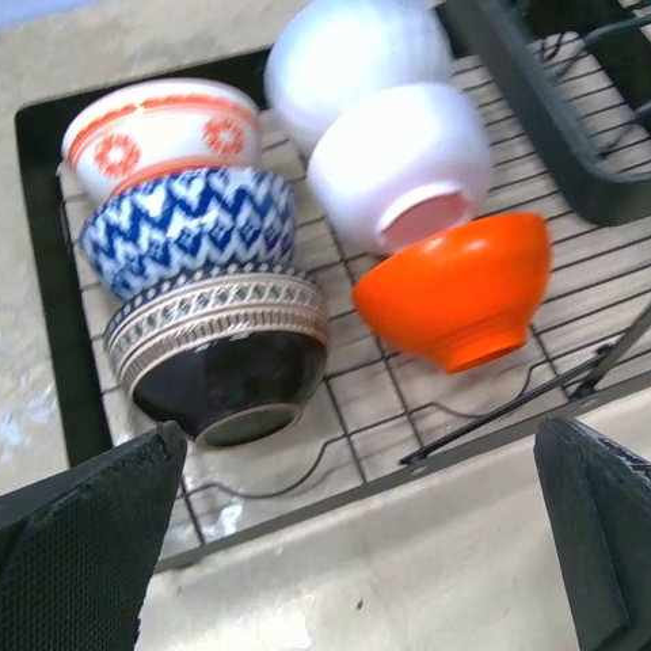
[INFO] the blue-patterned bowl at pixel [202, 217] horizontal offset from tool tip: 8 centimeters to the left
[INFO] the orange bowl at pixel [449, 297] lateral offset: 3 centimeters to the right
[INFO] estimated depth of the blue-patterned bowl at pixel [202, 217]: 27 centimeters
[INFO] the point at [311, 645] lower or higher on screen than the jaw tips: lower
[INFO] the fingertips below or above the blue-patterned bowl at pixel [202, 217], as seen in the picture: below
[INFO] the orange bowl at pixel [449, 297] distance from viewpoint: 27 centimeters
